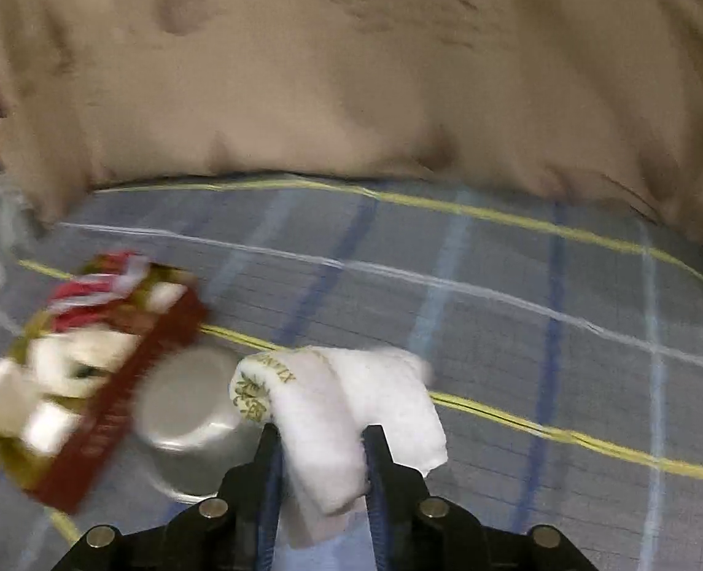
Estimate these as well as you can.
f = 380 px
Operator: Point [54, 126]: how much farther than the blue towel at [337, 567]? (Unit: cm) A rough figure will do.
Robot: 36
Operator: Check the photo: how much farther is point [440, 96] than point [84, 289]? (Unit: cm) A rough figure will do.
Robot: 5
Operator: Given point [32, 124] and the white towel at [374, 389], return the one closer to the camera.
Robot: white towel at [374, 389]
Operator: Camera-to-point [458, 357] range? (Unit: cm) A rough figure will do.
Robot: 27
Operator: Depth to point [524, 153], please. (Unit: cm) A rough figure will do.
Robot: 36
